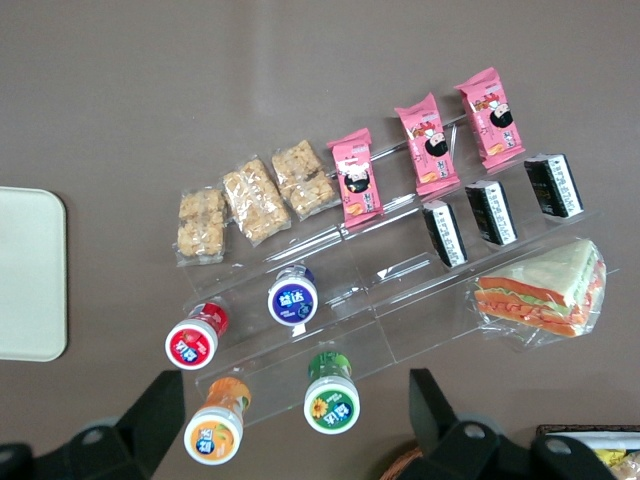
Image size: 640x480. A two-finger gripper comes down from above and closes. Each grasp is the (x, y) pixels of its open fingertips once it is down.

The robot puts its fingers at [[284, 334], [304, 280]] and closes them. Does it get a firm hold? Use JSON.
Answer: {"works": false, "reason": "finger_hits_object"}

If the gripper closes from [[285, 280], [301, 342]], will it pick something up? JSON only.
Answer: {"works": false, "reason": "finger_hits_object"}

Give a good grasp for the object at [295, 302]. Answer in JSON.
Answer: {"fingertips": [[262, 289], [325, 300]]}

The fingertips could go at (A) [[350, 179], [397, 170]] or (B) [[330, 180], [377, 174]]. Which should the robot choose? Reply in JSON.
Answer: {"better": "B", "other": "finger_hits_object"}

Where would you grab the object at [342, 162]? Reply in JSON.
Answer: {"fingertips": [[330, 184], [377, 174]]}

